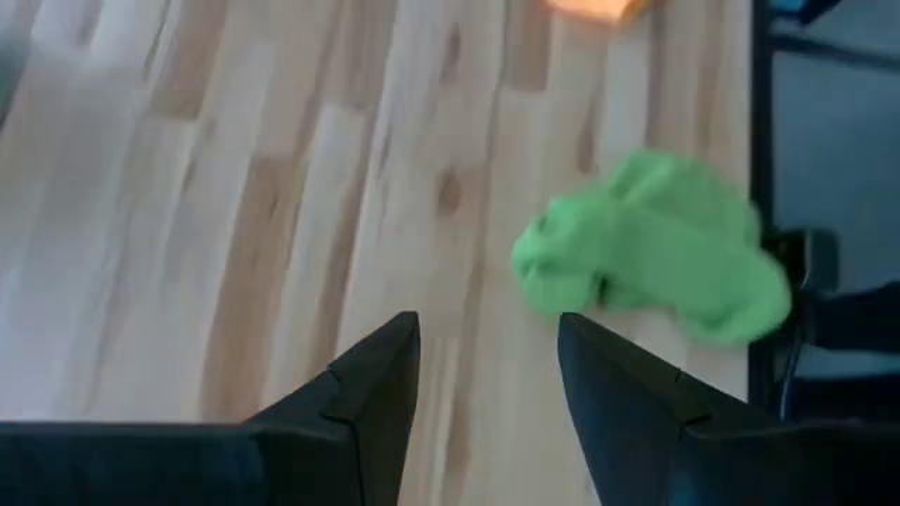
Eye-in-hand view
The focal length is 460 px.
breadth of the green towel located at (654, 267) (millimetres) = 113
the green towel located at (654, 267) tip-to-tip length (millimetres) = 197
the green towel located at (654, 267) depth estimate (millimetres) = 318
